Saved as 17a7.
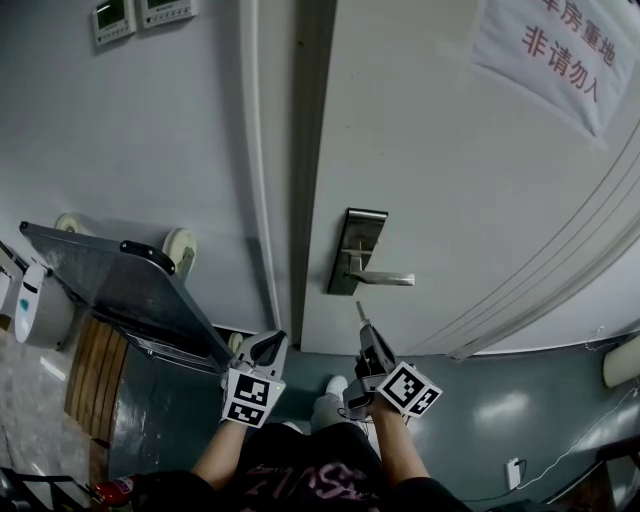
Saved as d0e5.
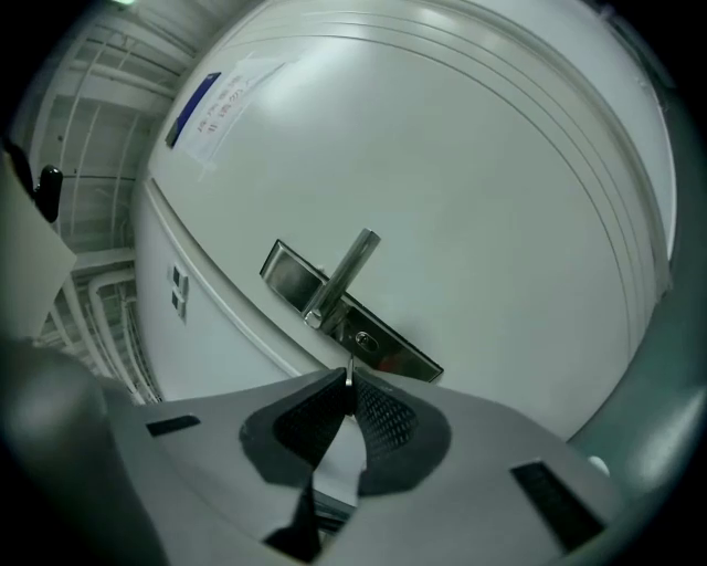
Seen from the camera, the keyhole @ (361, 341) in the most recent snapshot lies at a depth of 24.3 centimetres.
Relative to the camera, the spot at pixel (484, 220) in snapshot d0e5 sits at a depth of 18.5 centimetres.
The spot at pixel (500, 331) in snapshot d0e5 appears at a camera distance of 20.6 centimetres.
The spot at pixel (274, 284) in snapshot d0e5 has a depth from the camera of 26.2 centimetres.
